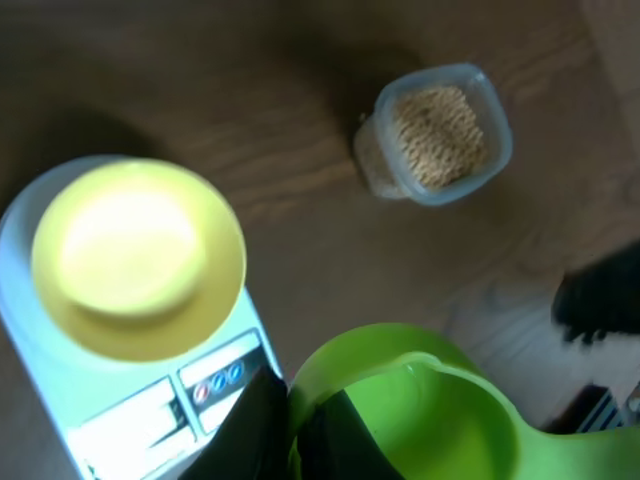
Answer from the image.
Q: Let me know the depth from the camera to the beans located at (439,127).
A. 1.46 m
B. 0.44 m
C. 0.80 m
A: B
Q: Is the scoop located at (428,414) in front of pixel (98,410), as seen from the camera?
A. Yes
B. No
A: A
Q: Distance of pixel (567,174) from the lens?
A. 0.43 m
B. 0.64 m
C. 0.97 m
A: B
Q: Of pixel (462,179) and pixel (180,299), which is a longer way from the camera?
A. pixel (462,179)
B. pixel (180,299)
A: A
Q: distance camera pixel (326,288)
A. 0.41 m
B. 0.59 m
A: A
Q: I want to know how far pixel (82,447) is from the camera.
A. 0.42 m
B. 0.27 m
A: B
